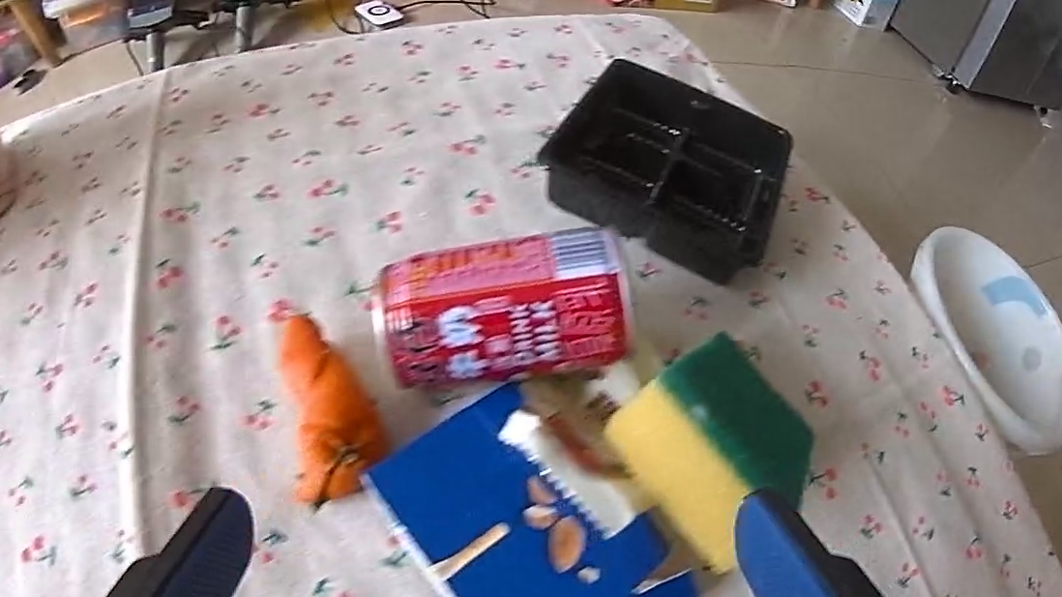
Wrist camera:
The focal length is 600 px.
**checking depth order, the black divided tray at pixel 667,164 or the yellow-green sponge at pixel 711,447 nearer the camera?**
yellow-green sponge

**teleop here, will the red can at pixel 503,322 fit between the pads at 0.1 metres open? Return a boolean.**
true

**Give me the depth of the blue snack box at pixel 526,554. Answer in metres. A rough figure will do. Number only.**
0.18

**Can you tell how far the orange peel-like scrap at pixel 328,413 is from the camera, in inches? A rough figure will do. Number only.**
8

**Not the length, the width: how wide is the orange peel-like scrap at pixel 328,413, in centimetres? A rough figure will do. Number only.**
3

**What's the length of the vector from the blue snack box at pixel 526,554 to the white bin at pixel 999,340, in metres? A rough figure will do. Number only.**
0.47

